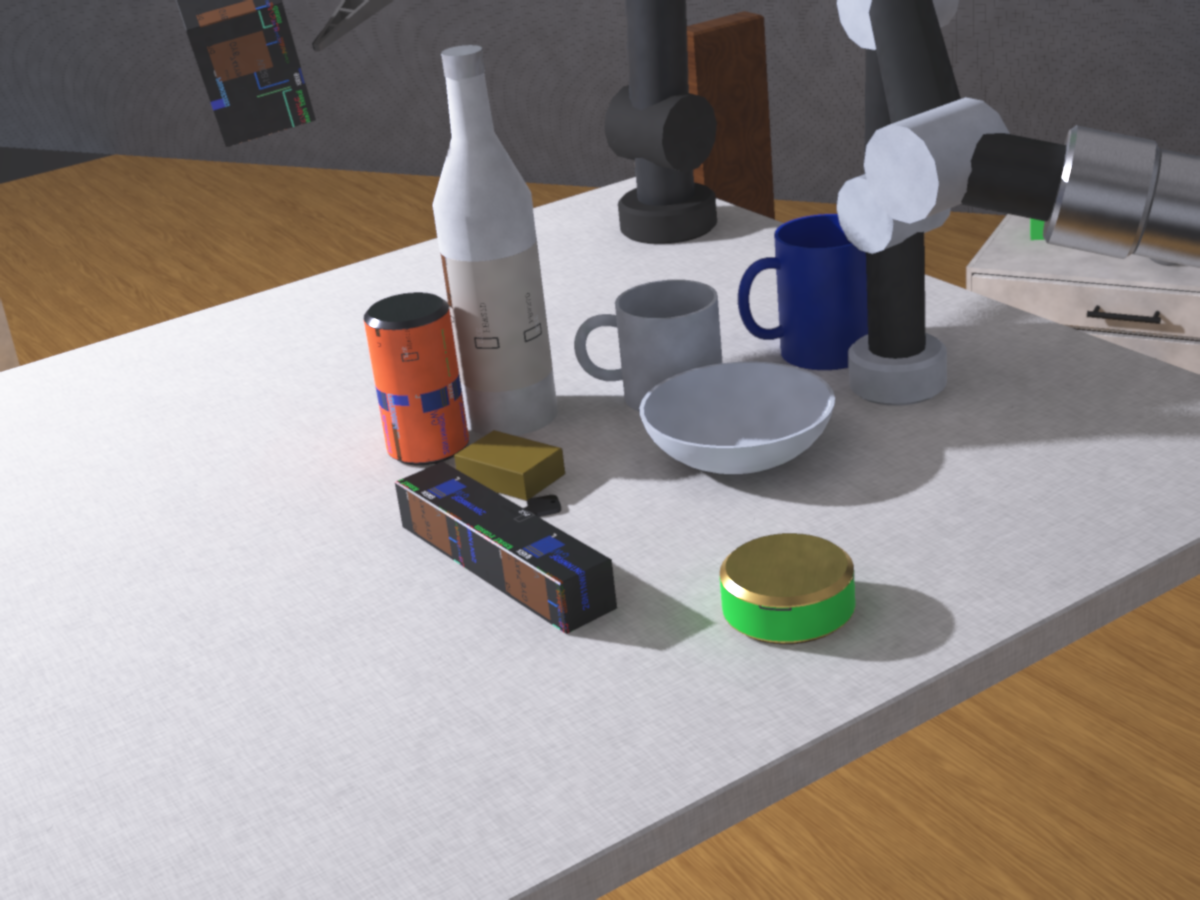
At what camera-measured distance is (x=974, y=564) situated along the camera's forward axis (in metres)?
1.100

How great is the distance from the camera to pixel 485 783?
3.109ft

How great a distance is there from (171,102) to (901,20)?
4.534m

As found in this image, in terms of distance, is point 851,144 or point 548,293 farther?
point 851,144

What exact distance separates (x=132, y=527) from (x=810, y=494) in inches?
20.03

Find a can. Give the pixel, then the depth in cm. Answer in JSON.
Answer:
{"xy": [787, 588], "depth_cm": 103.2}

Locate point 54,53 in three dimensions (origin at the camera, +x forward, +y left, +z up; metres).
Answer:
(5.425, 1.770, 1.286)

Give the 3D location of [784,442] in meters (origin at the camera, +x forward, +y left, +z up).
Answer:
(1.194, -0.132, 0.005)

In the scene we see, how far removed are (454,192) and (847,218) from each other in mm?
299

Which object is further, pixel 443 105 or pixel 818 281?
pixel 443 105

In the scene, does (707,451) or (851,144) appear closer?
(707,451)

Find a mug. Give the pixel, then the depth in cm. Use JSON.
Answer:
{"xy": [657, 338], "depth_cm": 131.0}

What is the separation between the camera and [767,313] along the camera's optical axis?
1505 mm

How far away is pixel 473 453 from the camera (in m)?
1.264

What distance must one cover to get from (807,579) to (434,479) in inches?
11.83

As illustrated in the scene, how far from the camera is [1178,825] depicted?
2.169 metres

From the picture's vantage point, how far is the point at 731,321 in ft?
4.910

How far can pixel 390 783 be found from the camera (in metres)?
0.956

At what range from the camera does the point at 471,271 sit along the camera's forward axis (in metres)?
1.273
